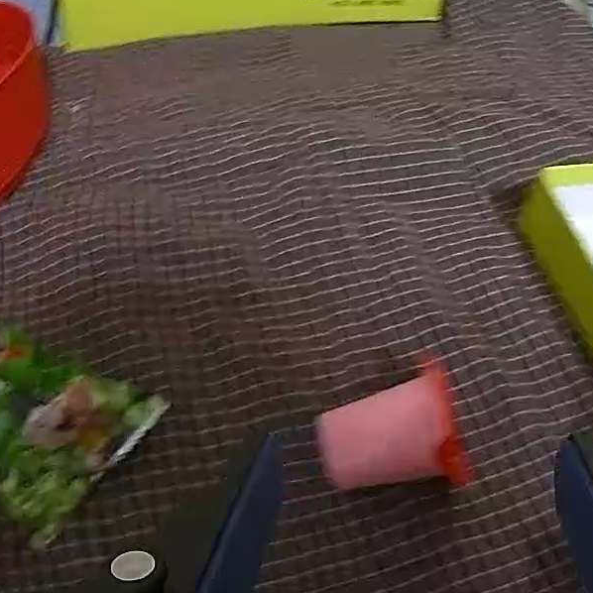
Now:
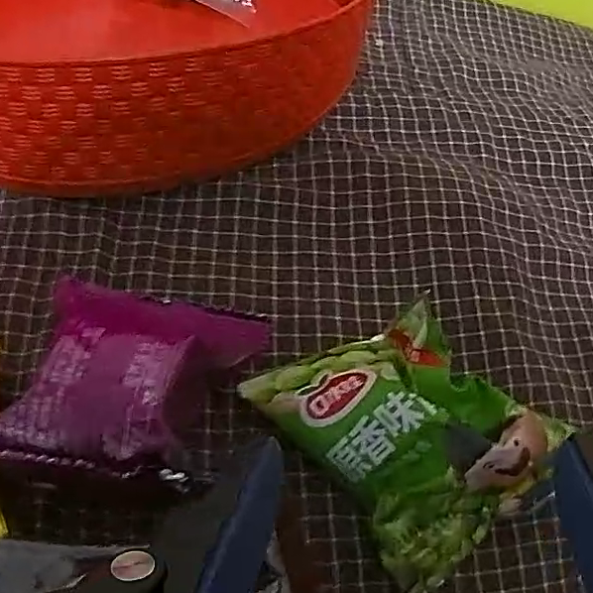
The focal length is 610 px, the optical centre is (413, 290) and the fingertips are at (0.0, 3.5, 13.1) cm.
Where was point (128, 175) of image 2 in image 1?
out of view
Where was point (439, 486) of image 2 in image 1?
[19, 447]
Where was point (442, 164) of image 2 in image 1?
[93, 196]
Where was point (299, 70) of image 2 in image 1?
out of view
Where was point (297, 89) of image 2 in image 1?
out of view
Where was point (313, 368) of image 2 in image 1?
out of view
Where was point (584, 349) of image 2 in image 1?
[205, 321]
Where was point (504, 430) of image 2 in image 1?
[58, 396]
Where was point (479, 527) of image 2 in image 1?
[75, 480]
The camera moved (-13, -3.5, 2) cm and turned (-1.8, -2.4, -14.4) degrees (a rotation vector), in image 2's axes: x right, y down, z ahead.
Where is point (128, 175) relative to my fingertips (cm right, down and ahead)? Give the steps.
Same point in image 1: out of view, so can't triangulate
Depth ≈ 17.4 cm
Right of the camera ≈ -8.9 cm
Down from the camera ≈ -3.6 cm
Offset = (right, down, depth) − fingertips = (-8.9, -3.6, 17.4) − (0.0, 3.5, 13.1) = (-8.9, -7.1, 4.3) cm
Between the fingers? no
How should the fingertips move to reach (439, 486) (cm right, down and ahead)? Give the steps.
Same point in image 1: (19, 447)
Lens distortion: too large to triangulate
Depth ≈ 14.1 cm
Right of the camera ≈ 0.6 cm
Down from the camera ≈ 4.7 cm
Offset = (right, down, depth) − fingertips = (0.6, 4.7, 14.1) − (0.0, 3.5, 13.1) = (0.6, 1.2, 1.0) cm
Between the fingers? maybe
